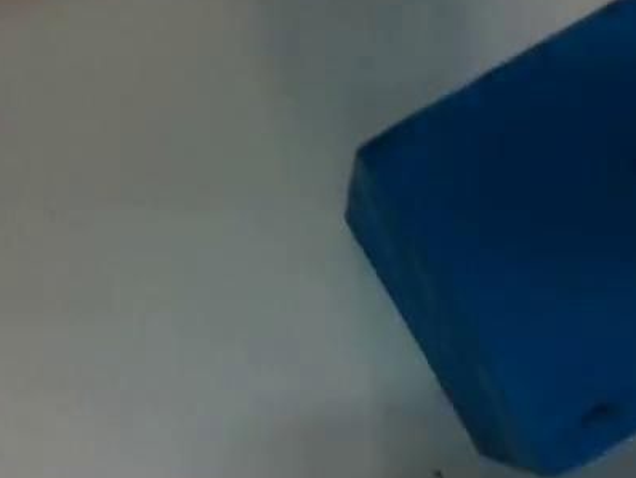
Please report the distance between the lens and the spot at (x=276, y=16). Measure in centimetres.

Somewhere near 22.2 centimetres.

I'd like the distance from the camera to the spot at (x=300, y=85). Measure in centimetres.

The camera is 22.0 centimetres from the spot at (x=300, y=85).

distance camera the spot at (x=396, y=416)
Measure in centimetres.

Approximately 20.6 centimetres.

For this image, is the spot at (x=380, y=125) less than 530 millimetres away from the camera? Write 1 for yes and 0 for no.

1

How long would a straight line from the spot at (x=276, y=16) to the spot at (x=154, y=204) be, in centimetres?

Looks like 5.0 centimetres.

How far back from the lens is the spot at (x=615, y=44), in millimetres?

It's 152 millimetres away.

